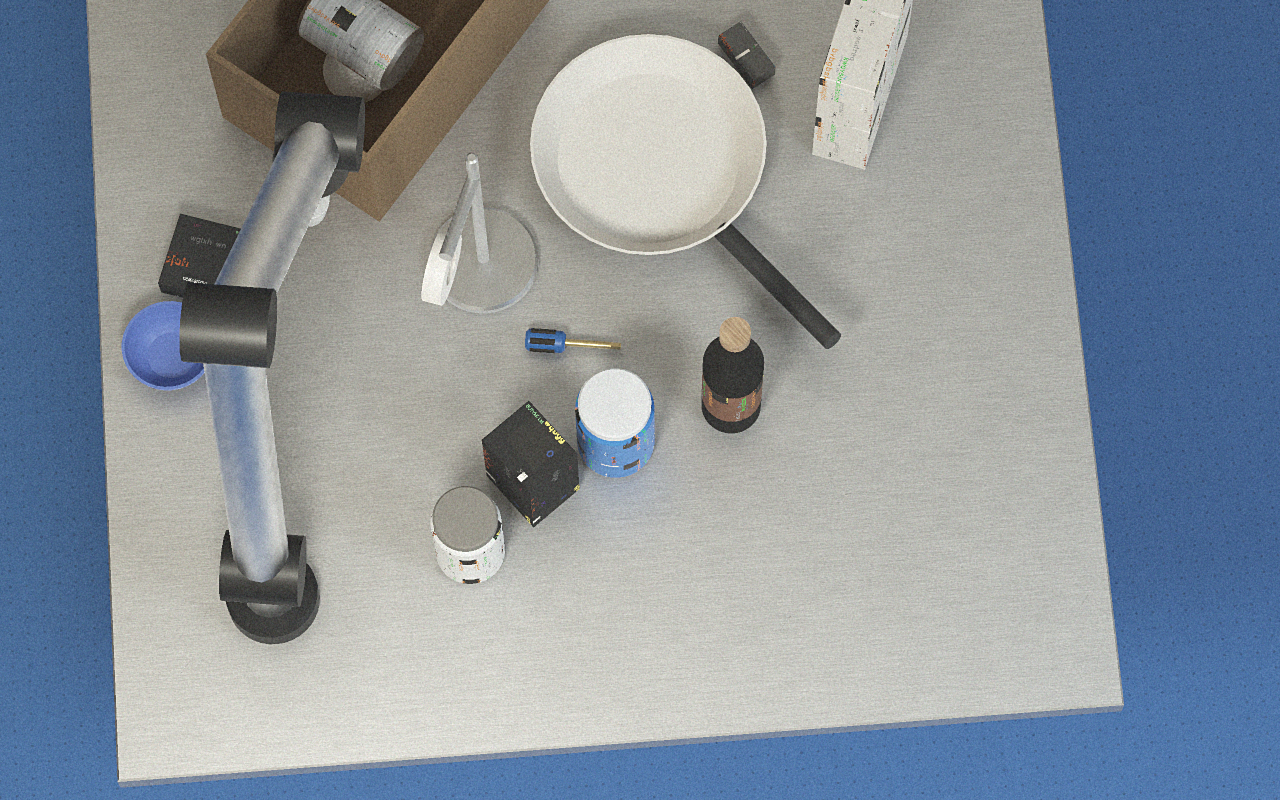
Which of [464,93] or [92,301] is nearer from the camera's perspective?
[464,93]

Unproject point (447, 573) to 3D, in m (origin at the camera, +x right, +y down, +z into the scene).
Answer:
(-0.190, 0.172, 4.126)

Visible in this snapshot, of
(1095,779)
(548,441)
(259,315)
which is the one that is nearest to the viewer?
(259,315)

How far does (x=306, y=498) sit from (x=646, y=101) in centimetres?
54.3

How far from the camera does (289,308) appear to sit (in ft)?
13.87

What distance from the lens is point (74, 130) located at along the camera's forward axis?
5191 millimetres

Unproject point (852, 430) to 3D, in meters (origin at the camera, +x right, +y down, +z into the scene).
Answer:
(0.213, 0.031, 4.186)

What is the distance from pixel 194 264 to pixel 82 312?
0.94 meters

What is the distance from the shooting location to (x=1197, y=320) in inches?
201.15

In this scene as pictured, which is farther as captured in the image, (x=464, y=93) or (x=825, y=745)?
(x=825, y=745)

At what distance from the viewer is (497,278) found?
4222mm

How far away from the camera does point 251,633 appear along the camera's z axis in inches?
161.13

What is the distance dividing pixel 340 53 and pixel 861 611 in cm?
76.4

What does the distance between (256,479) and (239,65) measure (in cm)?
58.0

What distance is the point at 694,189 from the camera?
4261 mm

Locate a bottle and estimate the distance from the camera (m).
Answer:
[732, 378], 4.038 m

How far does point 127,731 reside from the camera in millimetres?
4095

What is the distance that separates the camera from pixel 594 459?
162.49 inches
